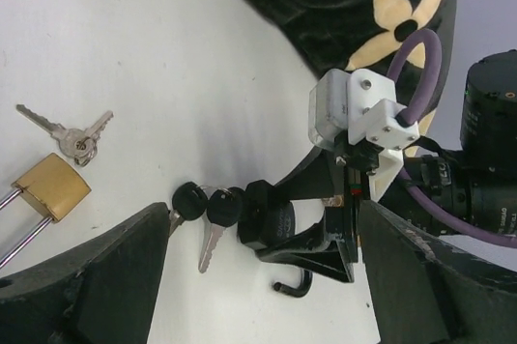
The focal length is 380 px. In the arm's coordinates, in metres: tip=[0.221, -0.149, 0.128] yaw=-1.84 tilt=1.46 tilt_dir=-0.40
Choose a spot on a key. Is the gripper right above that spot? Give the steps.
Key: pixel (190, 200)
Spot straight below the gripper: (101, 262)
Offset right in the image ~ 0.052 m
Offset up in the image ~ 0.054 m
Image right, in the arm's axes = (cos(yaw), sin(yaw)) = (cos(-1.84), sin(-1.84)) = (-0.266, -0.964)
Image up, in the arm's axes = (-sin(yaw), cos(yaw)) = (0.964, -0.266)
Move = offset right * image right + offset up * image up = 0.052 * (-0.266, -0.964) + 0.054 * (0.964, -0.266) = (0.038, -0.064) m
Target = tip + move = (0.221, -0.149) + (0.038, -0.064) = (0.259, -0.213) m
Length of the move = sqrt(0.038**2 + (-0.064)**2) = 0.074 m
Lined up (within 0.02 m)? 0.074 >= 0.02, so no
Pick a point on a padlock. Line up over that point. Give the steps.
Padlock: pixel (51, 186)
Spot straight below the gripper: (101, 262)
Offset right in the image ~ -0.042 m
Offset up in the image ~ 0.030 m
Image right, in the arm's axes = (cos(yaw), sin(yaw)) = (cos(-1.84), sin(-1.84)) = (-0.266, -0.964)
Image up, in the arm's axes = (-sin(yaw), cos(yaw)) = (0.964, -0.266)
Move = offset right * image right + offset up * image up = -0.042 * (-0.266, -0.964) + 0.030 * (0.964, -0.266) = (0.040, 0.033) m
Target = tip + move = (0.221, -0.149) + (0.040, 0.033) = (0.261, -0.116) m
Length of the move = sqrt(0.040**2 + 0.033**2) = 0.052 m
Lined up before the move (within 0.02 m)? 0.052 >= 0.02, so no
